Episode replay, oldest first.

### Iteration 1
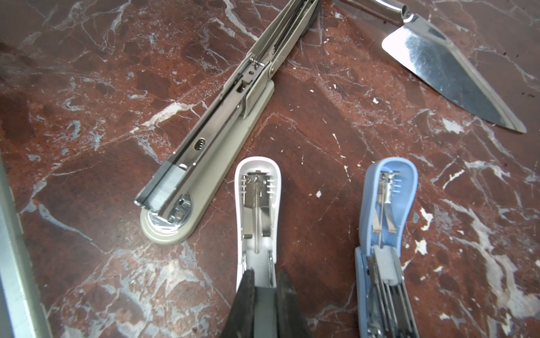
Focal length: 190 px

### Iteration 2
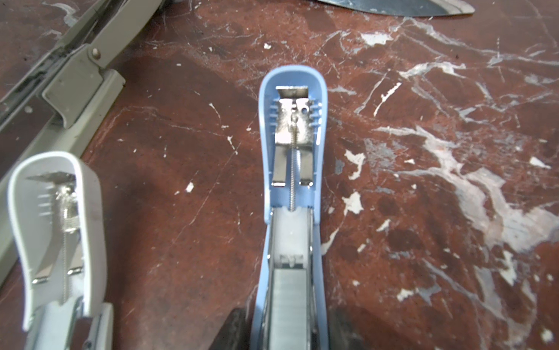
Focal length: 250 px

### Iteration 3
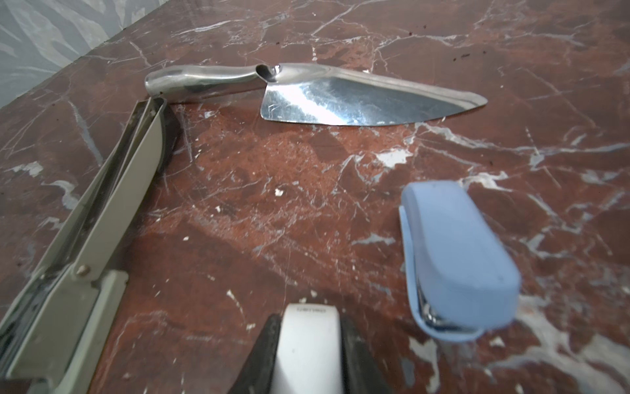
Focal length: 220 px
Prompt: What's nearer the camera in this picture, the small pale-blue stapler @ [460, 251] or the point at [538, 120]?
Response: The small pale-blue stapler @ [460, 251] sits closer.

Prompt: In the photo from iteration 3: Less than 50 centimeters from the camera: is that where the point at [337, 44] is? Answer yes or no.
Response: yes

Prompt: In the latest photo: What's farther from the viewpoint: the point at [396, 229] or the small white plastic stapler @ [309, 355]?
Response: I'd go with the point at [396, 229].

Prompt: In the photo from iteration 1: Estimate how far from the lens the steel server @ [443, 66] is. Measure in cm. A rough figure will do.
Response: 20 centimeters, roughly.

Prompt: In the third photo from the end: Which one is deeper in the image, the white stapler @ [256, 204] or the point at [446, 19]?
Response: It would be the point at [446, 19].

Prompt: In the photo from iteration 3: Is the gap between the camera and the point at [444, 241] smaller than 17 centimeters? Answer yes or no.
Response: yes

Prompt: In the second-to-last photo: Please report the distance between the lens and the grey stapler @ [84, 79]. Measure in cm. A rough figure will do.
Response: Maybe 15 centimeters.

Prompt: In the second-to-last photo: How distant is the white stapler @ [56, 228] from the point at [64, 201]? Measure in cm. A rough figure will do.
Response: Around 1 centimeter, point to point.

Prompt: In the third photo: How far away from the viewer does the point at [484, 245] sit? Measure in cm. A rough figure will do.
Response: I'd say 7 centimeters.

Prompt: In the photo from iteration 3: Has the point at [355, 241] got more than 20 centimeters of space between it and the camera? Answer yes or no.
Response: no

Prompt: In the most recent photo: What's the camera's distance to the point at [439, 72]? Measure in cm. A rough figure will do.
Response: It's 18 centimeters away.

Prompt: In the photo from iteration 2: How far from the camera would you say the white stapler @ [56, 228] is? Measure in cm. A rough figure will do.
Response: Estimated at 10 centimeters.

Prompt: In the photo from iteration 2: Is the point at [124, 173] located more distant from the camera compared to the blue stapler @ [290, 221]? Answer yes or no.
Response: yes

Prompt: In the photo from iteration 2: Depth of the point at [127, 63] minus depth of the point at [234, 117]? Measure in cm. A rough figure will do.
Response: Roughly 3 centimeters farther from the camera.

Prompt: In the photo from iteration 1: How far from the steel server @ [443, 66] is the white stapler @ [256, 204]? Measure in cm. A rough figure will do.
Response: My estimate is 24 centimeters.

